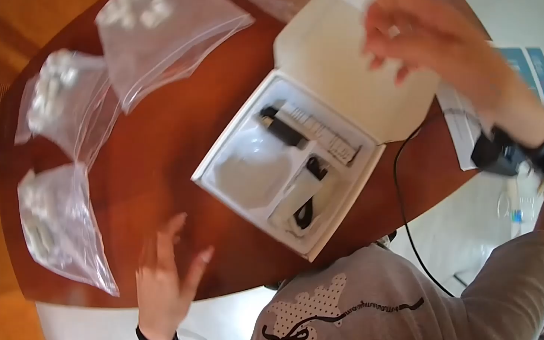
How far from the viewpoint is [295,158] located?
27.2 centimetres

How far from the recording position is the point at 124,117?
0.316 meters

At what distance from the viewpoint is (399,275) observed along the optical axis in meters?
0.187

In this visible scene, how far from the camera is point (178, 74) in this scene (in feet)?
0.986

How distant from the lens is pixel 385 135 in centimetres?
26.7

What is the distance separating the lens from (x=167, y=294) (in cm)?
18.8

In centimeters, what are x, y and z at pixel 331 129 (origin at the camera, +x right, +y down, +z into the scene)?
(8.3, -5.6, 30.8)

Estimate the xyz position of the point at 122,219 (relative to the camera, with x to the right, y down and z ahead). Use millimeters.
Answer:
(-238, 85, 304)

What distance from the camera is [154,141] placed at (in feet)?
1.019

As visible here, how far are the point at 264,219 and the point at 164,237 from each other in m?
0.118

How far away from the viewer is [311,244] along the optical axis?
0.271 meters

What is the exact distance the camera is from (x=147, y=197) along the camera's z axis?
308 mm

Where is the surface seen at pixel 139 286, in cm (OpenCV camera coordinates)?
(-14.7, 13.3, 20.0)
